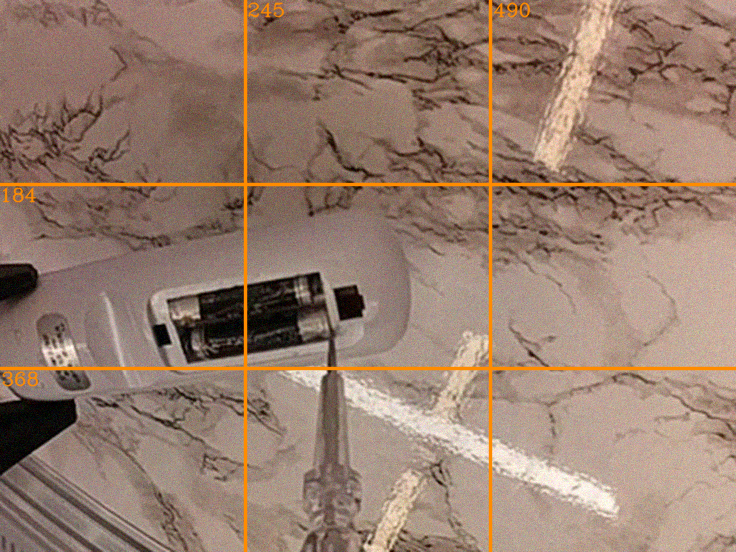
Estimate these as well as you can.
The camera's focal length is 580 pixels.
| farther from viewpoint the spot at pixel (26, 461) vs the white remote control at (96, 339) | The spot at pixel (26, 461) |
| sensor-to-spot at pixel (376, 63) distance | 0.232m |
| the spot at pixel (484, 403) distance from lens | 0.239m |
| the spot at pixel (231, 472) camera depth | 0.281m |
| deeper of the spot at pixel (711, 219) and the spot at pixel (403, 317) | The spot at pixel (711, 219) |
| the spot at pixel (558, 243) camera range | 0.222m |
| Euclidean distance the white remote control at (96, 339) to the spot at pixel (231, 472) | 0.147m |
